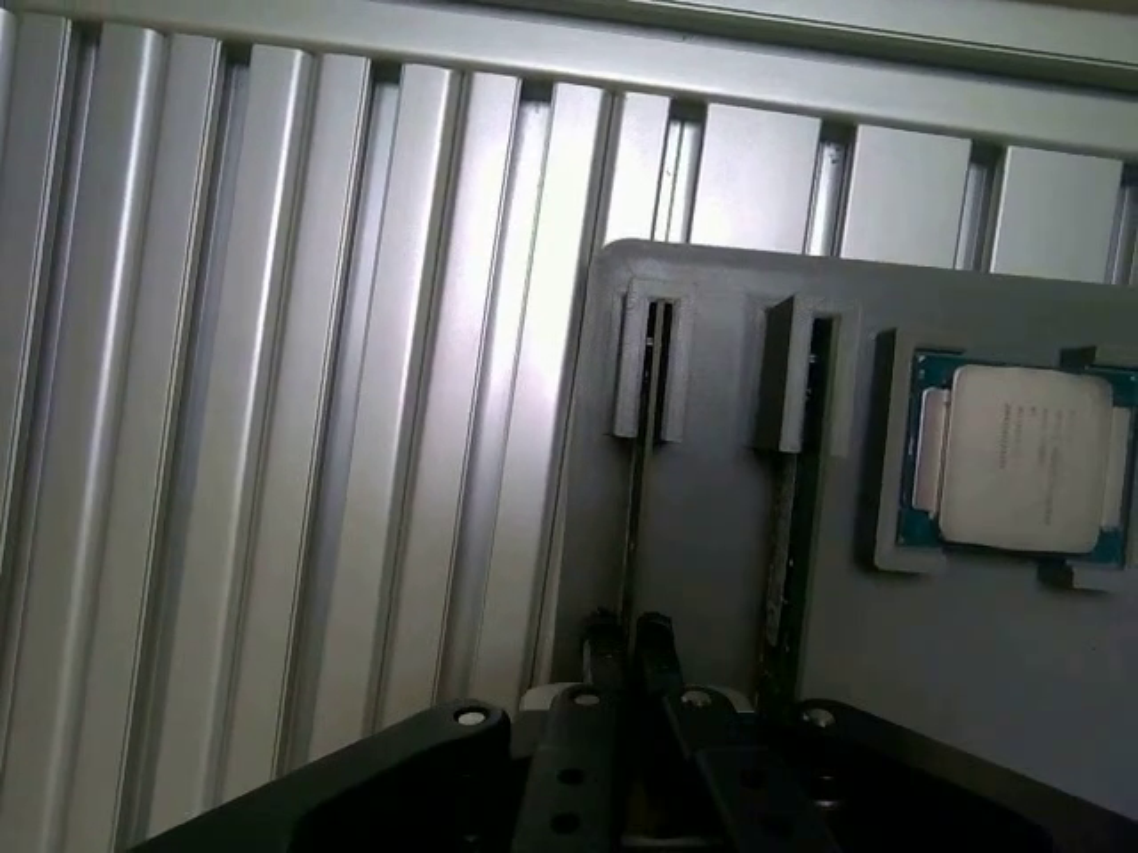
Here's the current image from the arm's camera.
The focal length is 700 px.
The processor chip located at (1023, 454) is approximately four centimetres in width.
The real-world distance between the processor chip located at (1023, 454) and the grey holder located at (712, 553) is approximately eight centimetres.
